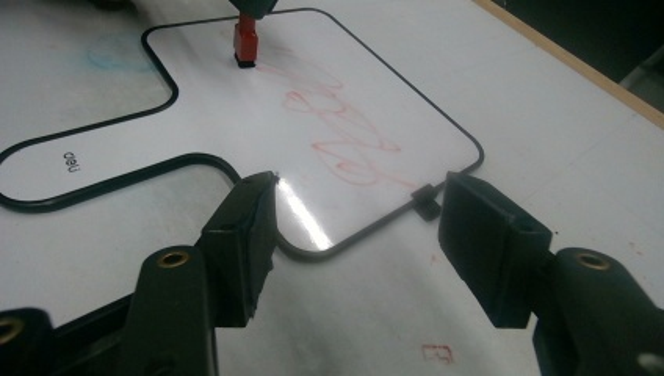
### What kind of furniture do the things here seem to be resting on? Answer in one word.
Table

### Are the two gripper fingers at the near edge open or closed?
Open, with a gap between them

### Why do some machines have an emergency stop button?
It lets someone shut the machine down quickly if something goes wrong.

### What distance is point column 605, row 227 from the camera at?
Its depth is about 22.0 centimeters.

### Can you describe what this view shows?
A white paddle-shaped board with a dark rim lies on a pale, marked surface, with red scribbles across it. A red and black object is at the far side of the board, held by something dark at the top of the view. Two dark gripper fingers reach in from the near edge.

